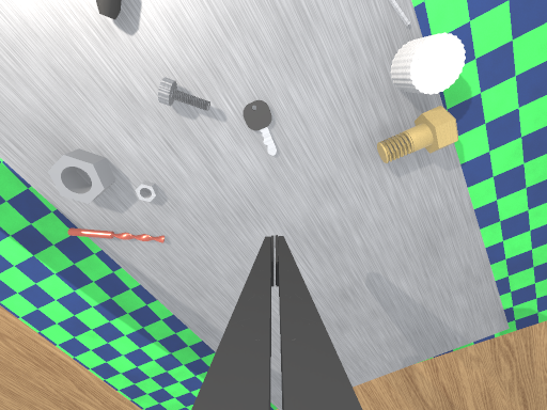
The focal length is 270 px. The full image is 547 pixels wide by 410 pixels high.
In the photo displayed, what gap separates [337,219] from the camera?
0.271 meters

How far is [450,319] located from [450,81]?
0.980 feet

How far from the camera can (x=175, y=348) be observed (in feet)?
1.143

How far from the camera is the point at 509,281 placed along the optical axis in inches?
12.47

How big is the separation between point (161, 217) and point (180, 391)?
0.954 feet

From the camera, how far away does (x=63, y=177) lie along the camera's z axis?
224 millimetres

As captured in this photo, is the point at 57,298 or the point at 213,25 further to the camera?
the point at 57,298

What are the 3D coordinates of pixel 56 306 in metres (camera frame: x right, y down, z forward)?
(-0.254, 0.119, 0.310)

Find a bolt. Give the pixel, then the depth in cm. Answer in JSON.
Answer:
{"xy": [171, 93], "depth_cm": 20.2}

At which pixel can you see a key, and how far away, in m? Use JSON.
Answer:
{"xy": [260, 122], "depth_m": 0.223}

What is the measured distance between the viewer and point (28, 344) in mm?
1486

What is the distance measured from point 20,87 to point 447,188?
14.95 inches

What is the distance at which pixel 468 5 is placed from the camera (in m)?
0.196

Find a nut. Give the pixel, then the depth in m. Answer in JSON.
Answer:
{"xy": [144, 194], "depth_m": 0.248}

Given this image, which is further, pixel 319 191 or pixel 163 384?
pixel 163 384

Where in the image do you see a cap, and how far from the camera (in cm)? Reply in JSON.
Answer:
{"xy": [428, 64], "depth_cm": 18.3}

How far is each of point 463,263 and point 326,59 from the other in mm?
268

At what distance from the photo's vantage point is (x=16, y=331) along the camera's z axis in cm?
143.9

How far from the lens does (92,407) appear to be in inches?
69.58

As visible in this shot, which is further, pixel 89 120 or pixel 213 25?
pixel 89 120

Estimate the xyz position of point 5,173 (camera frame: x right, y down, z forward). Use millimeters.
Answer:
(-241, -28, 239)
